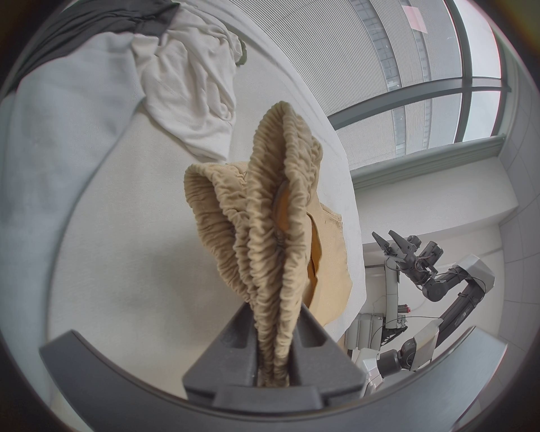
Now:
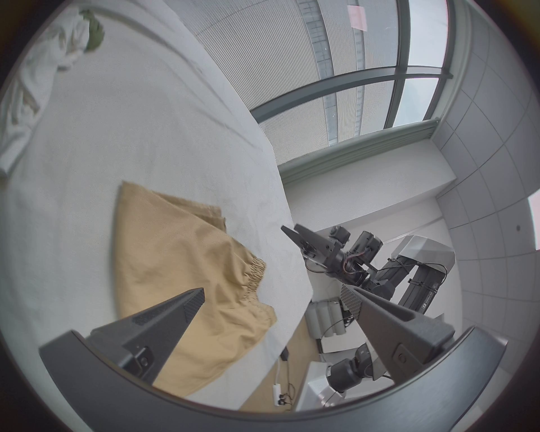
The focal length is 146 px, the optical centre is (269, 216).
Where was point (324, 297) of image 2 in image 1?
[369, 311]
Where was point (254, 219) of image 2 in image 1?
[342, 221]
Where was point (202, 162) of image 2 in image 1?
[319, 172]
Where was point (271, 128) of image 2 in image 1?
[345, 136]
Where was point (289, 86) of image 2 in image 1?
[363, 96]
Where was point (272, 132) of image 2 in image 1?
[345, 140]
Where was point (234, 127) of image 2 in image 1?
[326, 140]
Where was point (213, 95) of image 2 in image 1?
[310, 111]
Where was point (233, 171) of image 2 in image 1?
[331, 180]
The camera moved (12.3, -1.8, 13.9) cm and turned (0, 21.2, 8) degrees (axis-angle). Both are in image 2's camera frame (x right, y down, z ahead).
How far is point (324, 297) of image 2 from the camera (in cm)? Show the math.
Match in image 1: (369, 311)
Lens distortion: too large to triangulate
Depth by eye ≈ 216.8 cm
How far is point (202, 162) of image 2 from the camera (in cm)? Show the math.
Match in image 1: (319, 172)
Lens distortion: too large to triangulate
Depth by eye ≈ 29.9 cm
